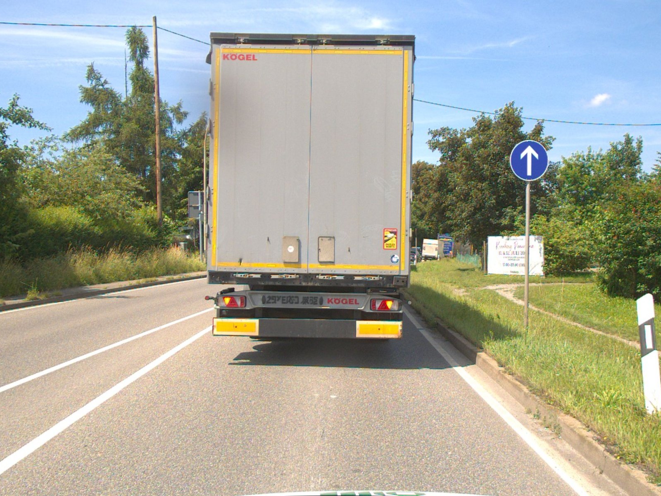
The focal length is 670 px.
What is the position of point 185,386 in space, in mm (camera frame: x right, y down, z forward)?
(-1558, 1412, 7175)

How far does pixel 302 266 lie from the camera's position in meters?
8.23

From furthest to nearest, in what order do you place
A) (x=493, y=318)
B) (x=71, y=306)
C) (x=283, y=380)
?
(x=71, y=306)
(x=493, y=318)
(x=283, y=380)

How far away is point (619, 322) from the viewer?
14.8 m

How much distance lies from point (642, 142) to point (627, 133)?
117cm

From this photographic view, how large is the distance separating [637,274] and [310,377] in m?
15.4

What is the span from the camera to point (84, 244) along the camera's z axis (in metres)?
23.6

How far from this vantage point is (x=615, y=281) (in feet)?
69.3

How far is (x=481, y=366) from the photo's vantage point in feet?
28.3

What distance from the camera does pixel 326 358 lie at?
29.5 ft

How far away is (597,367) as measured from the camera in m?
7.01

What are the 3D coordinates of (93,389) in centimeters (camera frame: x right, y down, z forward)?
(-247, 141, 701)

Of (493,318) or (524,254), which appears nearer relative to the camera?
(493,318)

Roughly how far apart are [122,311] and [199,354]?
6330 mm

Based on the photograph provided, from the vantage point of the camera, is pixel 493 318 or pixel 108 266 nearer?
pixel 493 318

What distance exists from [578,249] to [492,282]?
4162mm

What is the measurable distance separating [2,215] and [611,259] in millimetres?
17993

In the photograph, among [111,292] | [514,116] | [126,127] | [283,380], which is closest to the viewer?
[283,380]

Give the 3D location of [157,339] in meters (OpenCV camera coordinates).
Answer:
(-2.74, 1.38, 10.59)

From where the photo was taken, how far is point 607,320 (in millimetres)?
15360

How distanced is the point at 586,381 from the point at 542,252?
974 inches

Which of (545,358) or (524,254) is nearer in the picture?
(545,358)

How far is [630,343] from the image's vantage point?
11889mm
